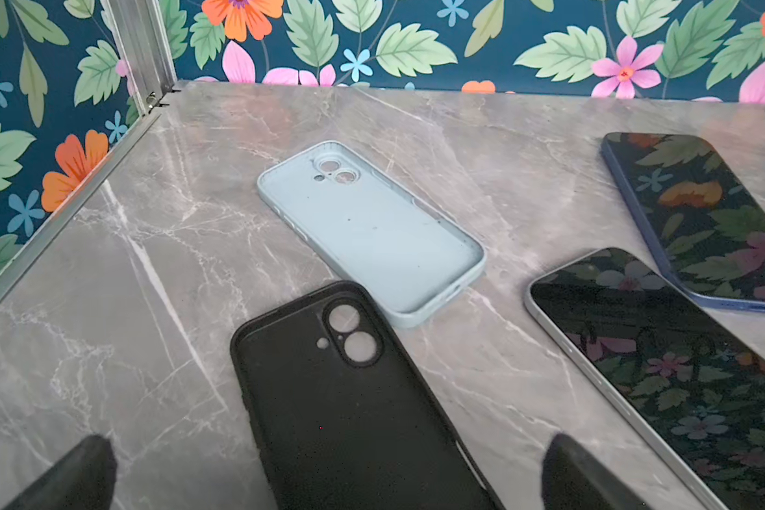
Measuring distance in pixels from the image's bottom edge, which of the blue-edged phone at (709, 221) or the silver-edged phone at (709, 410) is closer? the silver-edged phone
If the photo were a map with north at the top, would the silver-edged phone at (709, 410) be north of the blue-edged phone at (709, 221)? no
